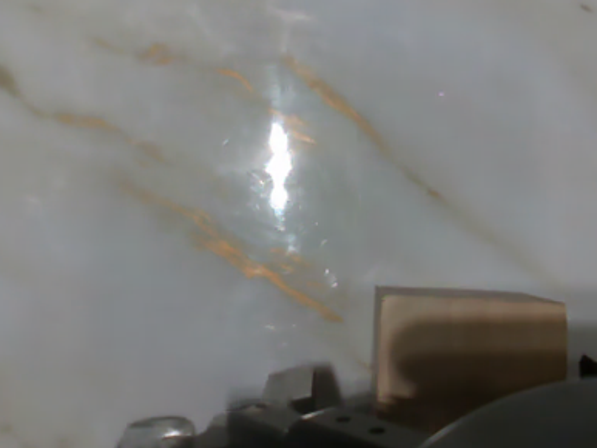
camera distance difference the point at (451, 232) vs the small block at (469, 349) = 0.06 metres
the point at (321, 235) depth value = 0.23 metres
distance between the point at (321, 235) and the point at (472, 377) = 0.08 metres
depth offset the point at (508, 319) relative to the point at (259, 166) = -0.07 metres
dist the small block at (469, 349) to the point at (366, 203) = 0.08 metres
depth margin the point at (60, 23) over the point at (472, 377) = 0.07 metres
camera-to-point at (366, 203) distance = 0.23 metres
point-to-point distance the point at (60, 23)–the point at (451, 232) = 0.15 metres
